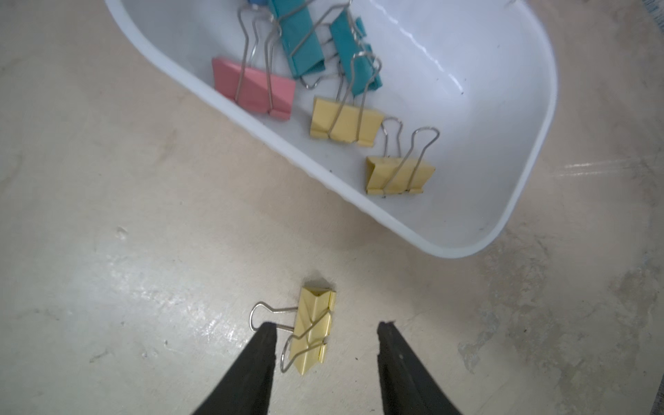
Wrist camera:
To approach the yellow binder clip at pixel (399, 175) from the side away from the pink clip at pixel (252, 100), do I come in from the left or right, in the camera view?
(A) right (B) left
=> (A) right
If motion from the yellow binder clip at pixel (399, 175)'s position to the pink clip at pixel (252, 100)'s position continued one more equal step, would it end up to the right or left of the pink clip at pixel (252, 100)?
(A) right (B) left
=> (B) left
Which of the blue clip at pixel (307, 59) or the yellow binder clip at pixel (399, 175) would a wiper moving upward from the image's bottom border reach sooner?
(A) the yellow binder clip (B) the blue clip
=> (A) the yellow binder clip
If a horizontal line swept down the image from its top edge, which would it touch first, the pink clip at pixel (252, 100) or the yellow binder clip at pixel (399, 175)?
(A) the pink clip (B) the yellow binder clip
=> (A) the pink clip
